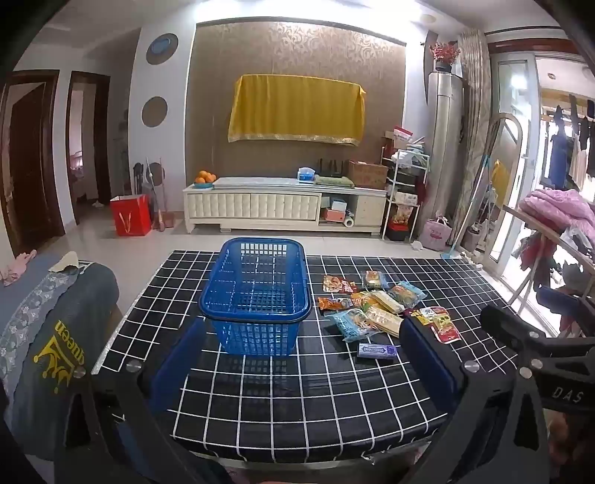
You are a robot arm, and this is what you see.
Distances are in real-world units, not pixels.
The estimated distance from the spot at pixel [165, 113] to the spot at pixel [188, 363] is 2.31 m.
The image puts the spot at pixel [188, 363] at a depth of 0.09 m.
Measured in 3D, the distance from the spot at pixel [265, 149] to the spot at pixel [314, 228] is 0.82 m.
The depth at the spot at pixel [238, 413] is 0.28 m.
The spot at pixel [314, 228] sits 1.90 m from the camera.
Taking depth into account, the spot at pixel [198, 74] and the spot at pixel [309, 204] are 1.61 m apart.
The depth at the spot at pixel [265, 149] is 1.87 m.
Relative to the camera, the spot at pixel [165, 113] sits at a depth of 1.56 m.
